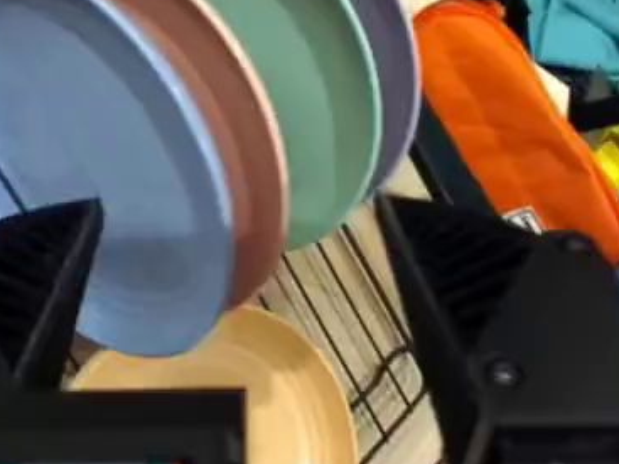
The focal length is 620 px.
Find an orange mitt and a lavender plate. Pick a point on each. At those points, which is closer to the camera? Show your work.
Orange mitt: at (528, 118), depth ≈ 41.1 cm
Lavender plate: at (370, 2), depth ≈ 25.1 cm
Comparison: 25.1 < 41.1
Answer: lavender plate
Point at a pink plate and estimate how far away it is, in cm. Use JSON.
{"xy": [189, 51], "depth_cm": 23.4}
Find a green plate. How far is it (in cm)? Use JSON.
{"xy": [274, 34], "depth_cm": 26.9}
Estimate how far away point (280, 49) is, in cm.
26.9
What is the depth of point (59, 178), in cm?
25.8
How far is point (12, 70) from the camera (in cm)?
24.4
